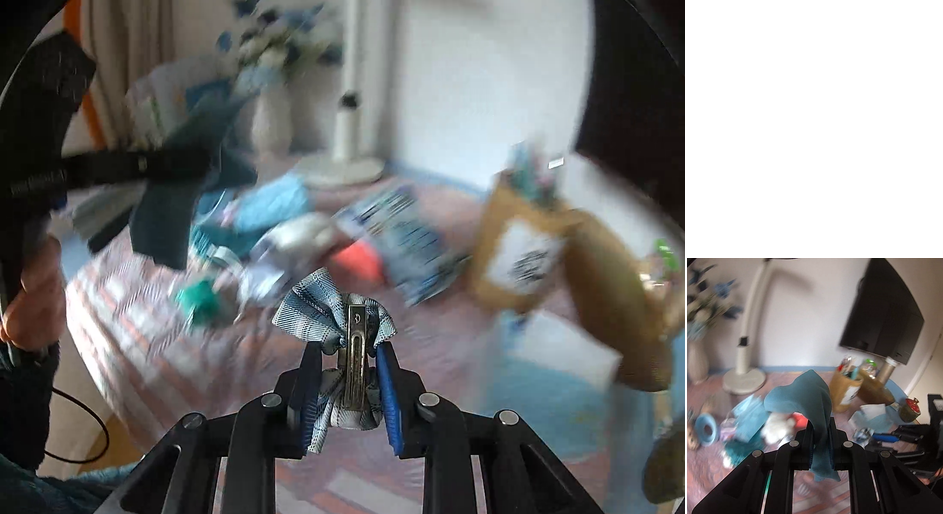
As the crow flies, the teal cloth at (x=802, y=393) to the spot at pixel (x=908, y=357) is 127.3 centimeters.
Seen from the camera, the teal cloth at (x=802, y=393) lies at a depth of 11.1 centimeters.
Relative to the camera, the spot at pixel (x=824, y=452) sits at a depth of 10.4 centimeters.
